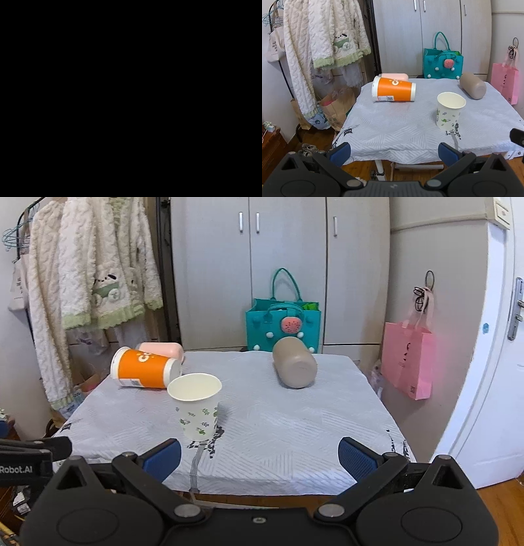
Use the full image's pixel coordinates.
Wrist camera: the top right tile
For a two-finger grasp, how wide is the orange cup @ 394,89?
2.8 inches.
Figure out the length of the orange cup @ 394,89.
5.4 inches.
Along the viewing direction, how far away is the brown cup @ 472,87?
16.3 inches.
